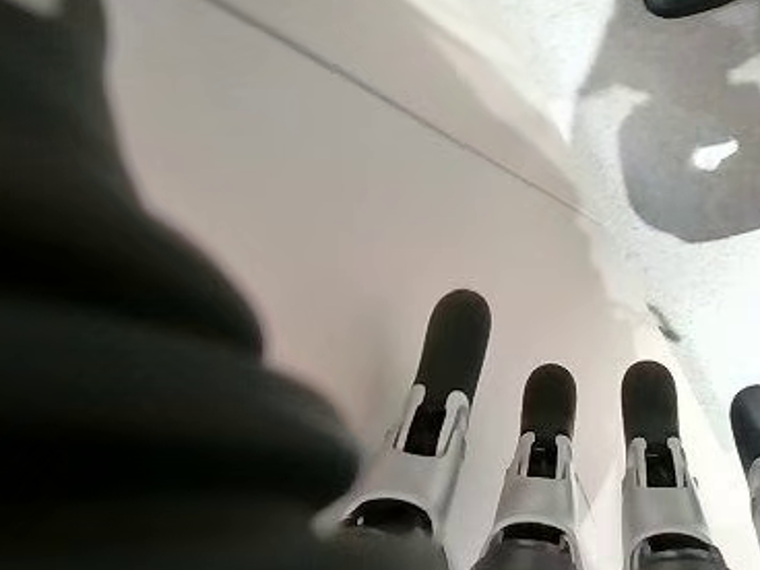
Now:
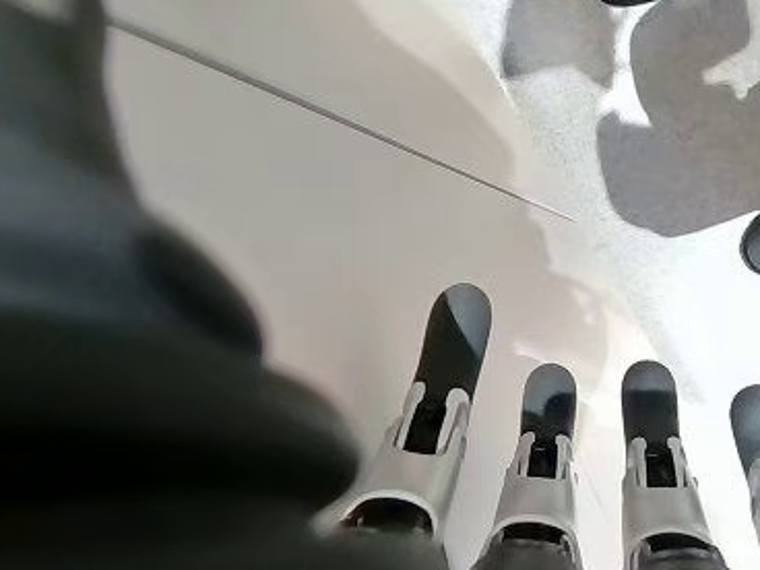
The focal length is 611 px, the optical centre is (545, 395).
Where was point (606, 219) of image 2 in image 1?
[638, 228]
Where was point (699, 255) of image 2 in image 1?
[732, 270]
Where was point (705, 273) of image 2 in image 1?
[738, 290]
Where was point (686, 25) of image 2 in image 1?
[735, 36]
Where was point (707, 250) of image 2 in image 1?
[741, 267]
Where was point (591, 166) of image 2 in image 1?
[627, 173]
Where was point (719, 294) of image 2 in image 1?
[751, 310]
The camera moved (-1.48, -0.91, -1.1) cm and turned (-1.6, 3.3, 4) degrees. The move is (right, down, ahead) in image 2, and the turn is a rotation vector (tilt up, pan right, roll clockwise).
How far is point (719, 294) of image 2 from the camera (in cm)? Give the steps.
Match in image 1: (751, 310)
Lens distortion: small
Corrected for the turn = (751, 310) rotated by (1.6, -3.3, -4) degrees = (706, 281)
Disparity in x = 706 − 719 = -13 px
Pixels from centre = 706 − 545 = 161 px
Depth = (focal length × move right − pixels from centre × move ahead) ÷ disparity = (611 × (-1.48) − 161 × (-1.1)) ÷ (-13) = (-904.28 − (-177.1)) ÷ (-13) = -727.18 ÷ (-13) = 55.9 cm
